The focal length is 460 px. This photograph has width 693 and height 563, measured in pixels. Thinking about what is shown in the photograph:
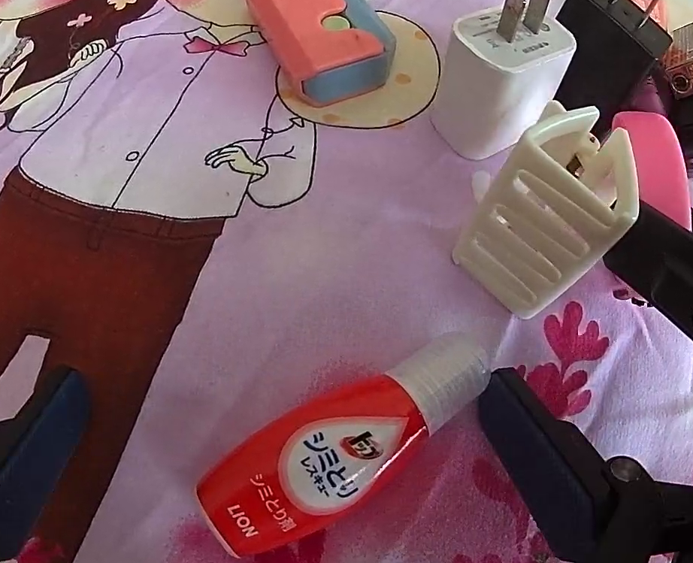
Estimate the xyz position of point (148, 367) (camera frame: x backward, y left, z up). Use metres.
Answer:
(-0.112, 0.051, -0.024)

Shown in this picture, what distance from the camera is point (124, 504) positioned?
0.323ft

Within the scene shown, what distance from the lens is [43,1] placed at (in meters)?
0.158

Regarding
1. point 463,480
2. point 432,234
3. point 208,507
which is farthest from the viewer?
point 432,234

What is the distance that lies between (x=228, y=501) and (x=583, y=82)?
16.9 centimetres

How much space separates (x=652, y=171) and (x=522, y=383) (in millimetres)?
63

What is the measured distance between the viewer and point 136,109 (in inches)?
5.59

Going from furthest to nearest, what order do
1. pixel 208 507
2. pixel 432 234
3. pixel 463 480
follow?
1. pixel 432 234
2. pixel 463 480
3. pixel 208 507

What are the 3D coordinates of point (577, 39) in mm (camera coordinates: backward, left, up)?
(-130, -84, 80)

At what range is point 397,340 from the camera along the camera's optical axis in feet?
0.400

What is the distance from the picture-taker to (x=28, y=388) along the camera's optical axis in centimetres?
10.5

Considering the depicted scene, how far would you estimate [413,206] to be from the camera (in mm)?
137

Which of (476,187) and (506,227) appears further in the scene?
(476,187)

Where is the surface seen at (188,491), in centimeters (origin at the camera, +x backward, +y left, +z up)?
(-10.2, 3.8, -5.4)

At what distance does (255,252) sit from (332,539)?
0.262ft

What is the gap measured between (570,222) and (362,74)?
0.088 meters

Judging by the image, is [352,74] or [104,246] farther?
[352,74]

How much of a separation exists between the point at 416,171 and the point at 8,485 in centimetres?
13.7

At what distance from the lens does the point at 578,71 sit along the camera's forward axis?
138mm

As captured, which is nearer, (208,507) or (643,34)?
(208,507)

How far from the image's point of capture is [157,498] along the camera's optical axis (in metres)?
0.101

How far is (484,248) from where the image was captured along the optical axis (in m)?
0.119

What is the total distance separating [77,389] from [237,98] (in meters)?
0.109
